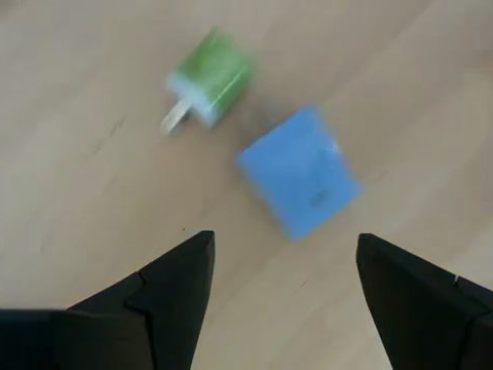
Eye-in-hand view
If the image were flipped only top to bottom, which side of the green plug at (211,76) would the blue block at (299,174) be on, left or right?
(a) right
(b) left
(a) right
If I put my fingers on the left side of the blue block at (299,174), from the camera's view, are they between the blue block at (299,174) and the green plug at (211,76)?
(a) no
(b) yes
(b) yes
